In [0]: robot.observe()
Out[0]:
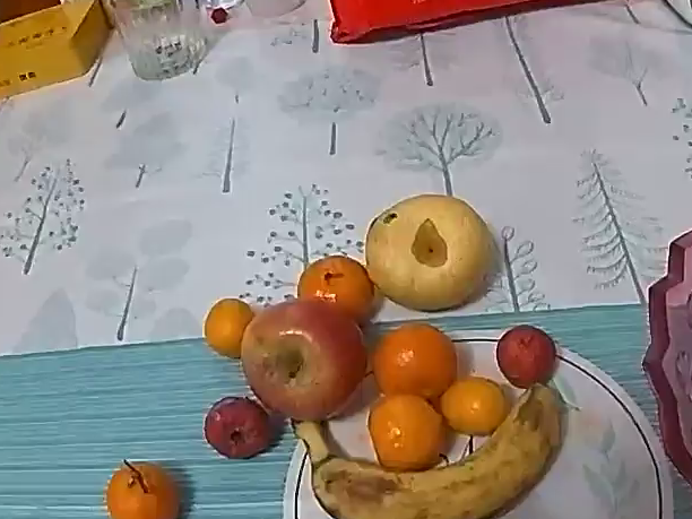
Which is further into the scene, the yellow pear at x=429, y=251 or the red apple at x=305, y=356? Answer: yellow pear
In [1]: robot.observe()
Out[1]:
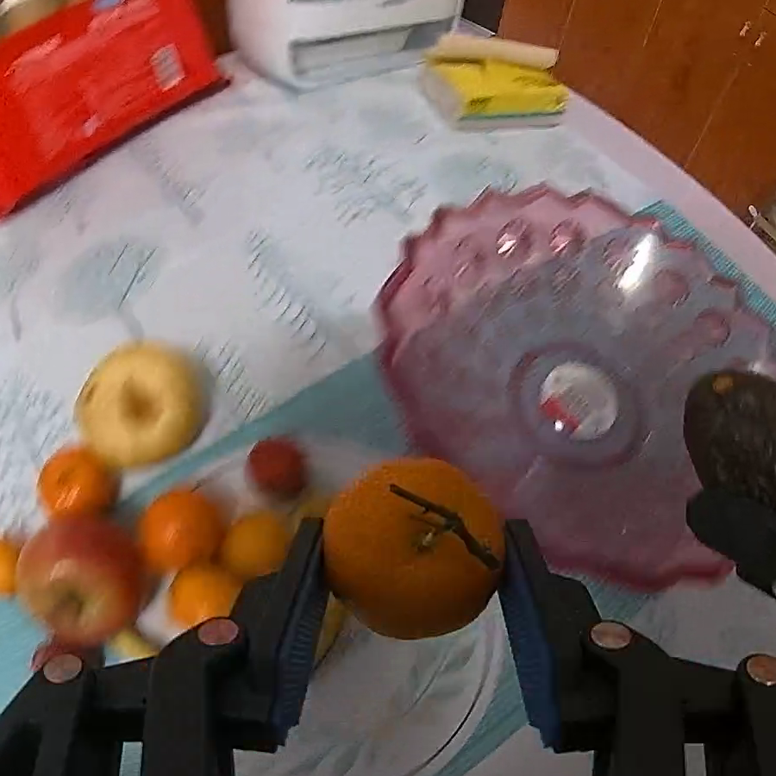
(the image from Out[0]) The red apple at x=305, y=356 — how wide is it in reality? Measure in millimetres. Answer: 66
